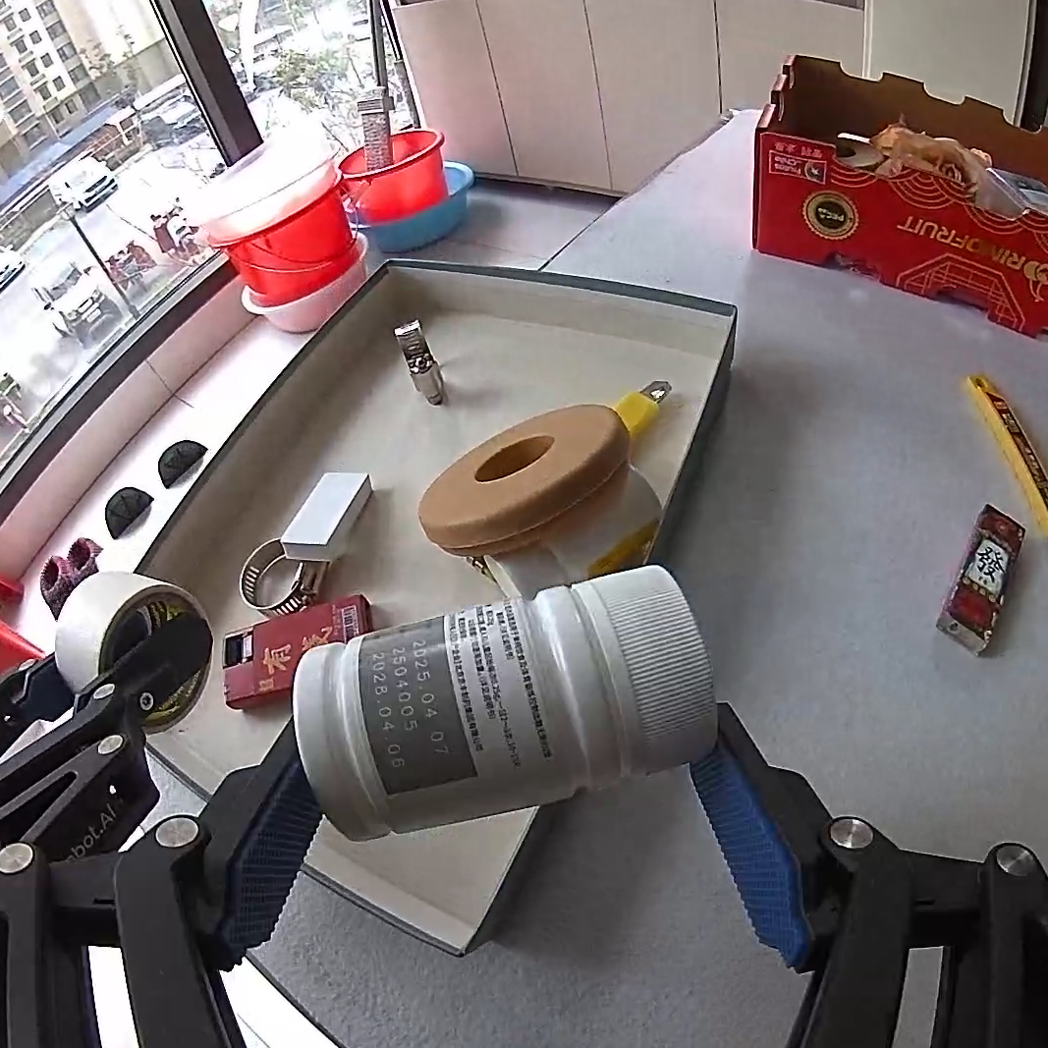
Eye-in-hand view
Input: With +z pointing forward from the camera, does the yellow strip @ x=1013, y=442 have the greater z coordinate compared with the tape roll @ x=113, y=610?
Output: Yes
Input: If the camera image were flipped horizontally, on which side of the yellow strip @ x=1013, y=442 would the tape roll @ x=113, y=610 appear, right or left?
Output: Right
Input: Would panning the wrist camera slightly left bring the tape roll @ x=113, y=610 nearer the image centre?
Output: Yes
Input: If someone wrongly assumed the tape roll @ x=113, y=610 and the yellow strip @ x=1013, y=442 were equally far from the camera, would they underestimate or overestimate how big the tape roll @ x=113, y=610 is compared with the yellow strip @ x=1013, y=442?
Output: Overestimate
Input: If only the right half of the picture were kept, would the yellow strip @ x=1013, y=442 be cropped out?
Output: No
